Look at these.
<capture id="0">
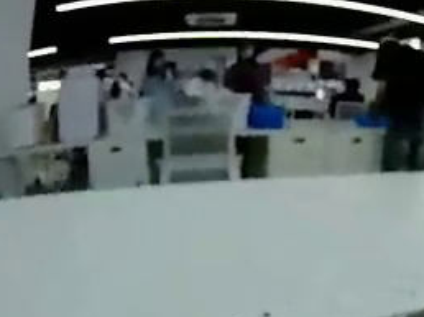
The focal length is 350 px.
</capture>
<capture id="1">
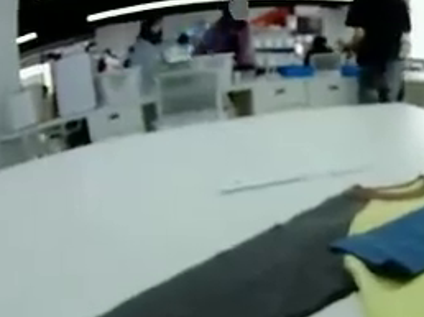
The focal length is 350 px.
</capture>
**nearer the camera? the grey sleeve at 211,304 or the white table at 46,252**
The grey sleeve

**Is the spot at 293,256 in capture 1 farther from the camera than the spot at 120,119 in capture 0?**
No

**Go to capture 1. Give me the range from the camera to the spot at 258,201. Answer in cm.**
47 centimetres

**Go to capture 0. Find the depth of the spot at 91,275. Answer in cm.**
43 centimetres

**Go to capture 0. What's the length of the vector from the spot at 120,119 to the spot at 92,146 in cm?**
25 centimetres

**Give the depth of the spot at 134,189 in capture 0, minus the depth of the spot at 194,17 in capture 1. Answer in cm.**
-572 centimetres

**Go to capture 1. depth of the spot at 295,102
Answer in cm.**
245 centimetres

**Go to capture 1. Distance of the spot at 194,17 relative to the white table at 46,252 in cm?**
677 centimetres

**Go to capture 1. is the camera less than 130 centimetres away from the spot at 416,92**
No

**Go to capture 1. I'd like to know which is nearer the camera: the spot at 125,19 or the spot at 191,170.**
The spot at 191,170

